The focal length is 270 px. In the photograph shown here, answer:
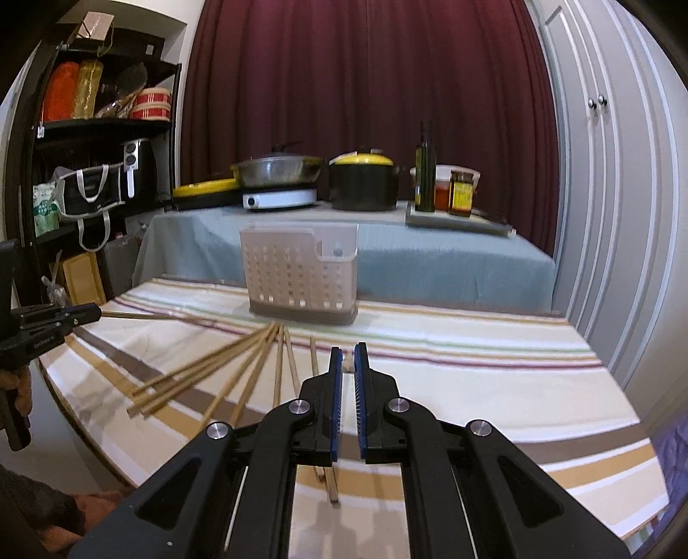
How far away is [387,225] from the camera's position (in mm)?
641

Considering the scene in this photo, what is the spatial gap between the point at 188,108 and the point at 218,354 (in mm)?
1368

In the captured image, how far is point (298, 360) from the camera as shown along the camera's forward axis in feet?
1.05

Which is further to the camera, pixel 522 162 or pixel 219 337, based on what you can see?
pixel 522 162

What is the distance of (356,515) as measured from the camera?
5.44 inches

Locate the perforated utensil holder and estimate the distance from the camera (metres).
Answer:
(301, 275), 0.387 metres

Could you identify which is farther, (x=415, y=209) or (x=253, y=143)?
(x=253, y=143)

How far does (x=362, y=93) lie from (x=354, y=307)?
3.300ft

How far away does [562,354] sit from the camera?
294 millimetres

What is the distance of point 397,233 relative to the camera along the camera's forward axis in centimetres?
61.0

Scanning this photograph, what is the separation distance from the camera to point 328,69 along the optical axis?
862mm

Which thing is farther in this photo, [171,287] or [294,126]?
[294,126]

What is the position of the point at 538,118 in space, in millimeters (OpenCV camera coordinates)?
(692, -625, 610)

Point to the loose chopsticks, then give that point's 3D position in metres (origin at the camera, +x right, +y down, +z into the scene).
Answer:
(210, 370), at (-0.171, 0.101, 0.287)

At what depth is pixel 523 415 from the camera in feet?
0.69

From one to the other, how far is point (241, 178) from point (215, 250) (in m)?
0.24

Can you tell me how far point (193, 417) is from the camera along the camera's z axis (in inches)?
8.46

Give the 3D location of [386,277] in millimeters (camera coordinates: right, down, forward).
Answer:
(89, -29, 597)

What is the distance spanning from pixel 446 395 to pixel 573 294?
0.88 metres
